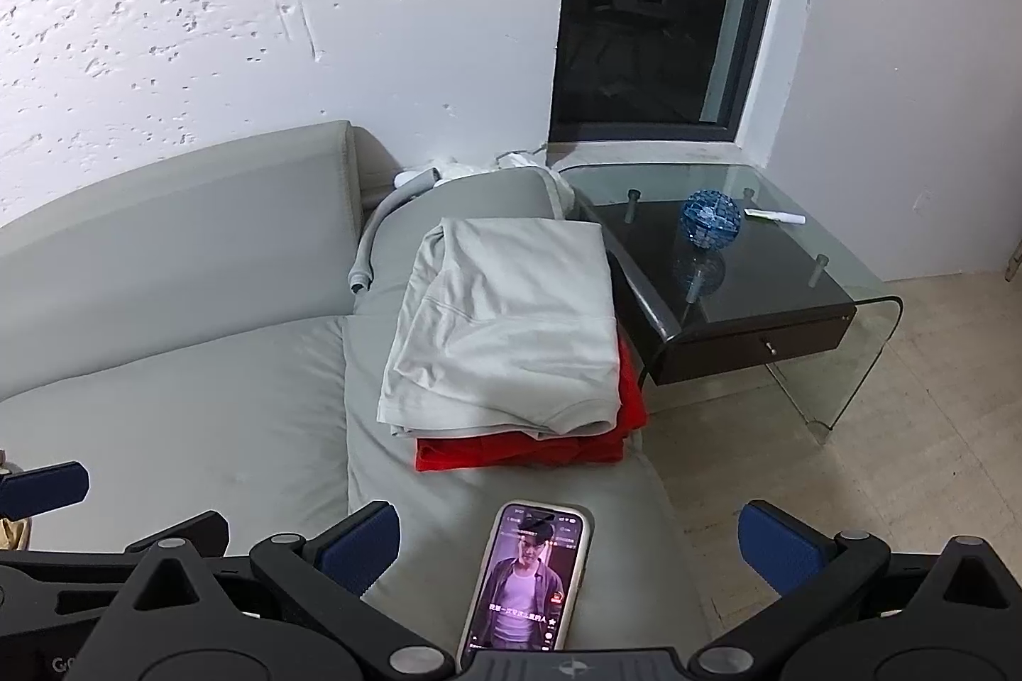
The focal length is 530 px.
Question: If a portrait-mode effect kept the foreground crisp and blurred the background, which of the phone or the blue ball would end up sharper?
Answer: the phone

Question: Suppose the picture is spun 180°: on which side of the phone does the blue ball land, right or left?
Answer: left

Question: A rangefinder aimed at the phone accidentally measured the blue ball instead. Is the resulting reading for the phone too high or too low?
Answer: too high

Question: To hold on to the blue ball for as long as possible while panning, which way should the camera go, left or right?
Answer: right

